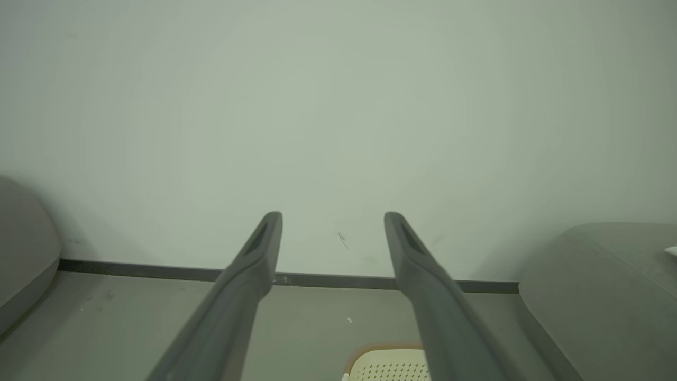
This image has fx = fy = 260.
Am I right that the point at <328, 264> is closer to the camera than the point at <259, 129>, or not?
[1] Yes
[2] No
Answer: 2
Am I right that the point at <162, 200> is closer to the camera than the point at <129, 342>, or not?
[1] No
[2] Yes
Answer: 1
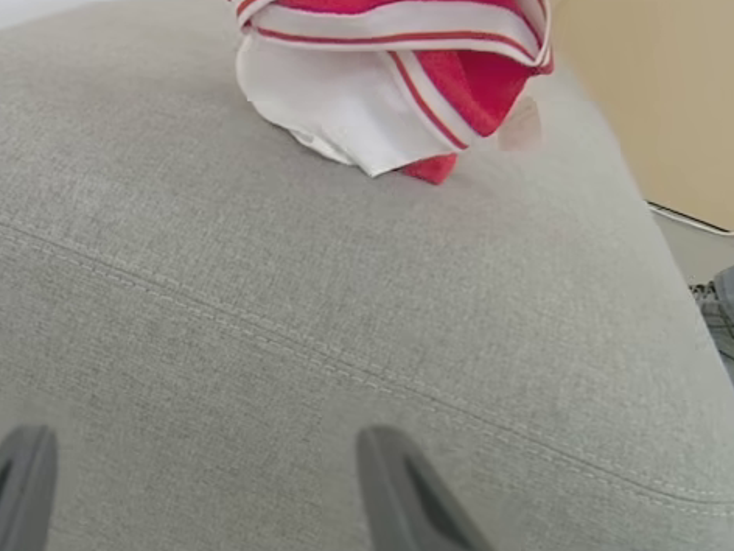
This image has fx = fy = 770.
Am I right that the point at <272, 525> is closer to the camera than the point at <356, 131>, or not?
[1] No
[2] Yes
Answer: 2
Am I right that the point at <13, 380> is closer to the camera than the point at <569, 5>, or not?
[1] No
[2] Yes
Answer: 2
